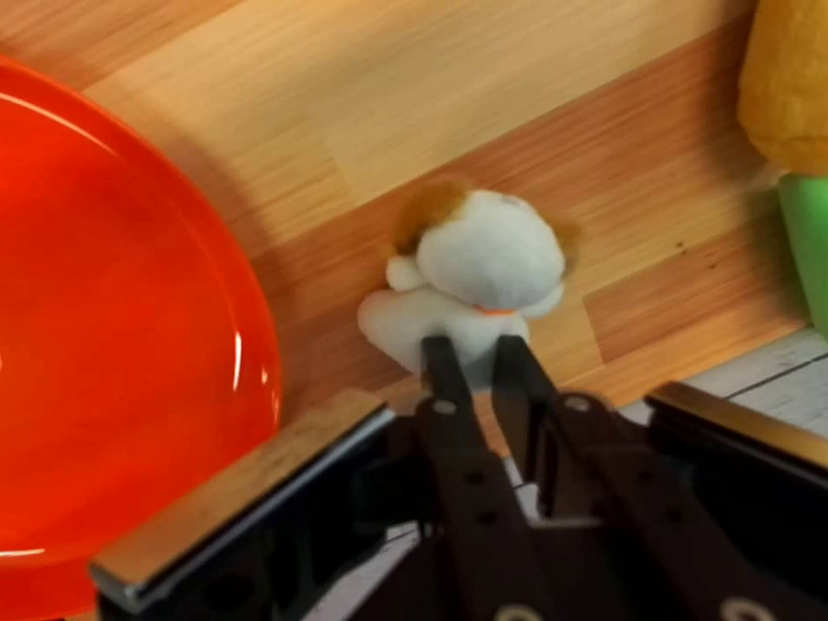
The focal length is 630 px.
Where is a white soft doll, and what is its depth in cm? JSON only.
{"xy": [476, 268], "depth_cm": 16.5}
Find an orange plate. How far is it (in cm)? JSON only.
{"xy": [51, 356], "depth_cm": 19.0}
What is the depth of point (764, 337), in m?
0.217
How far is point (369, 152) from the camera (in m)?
0.174
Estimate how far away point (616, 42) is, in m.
0.168
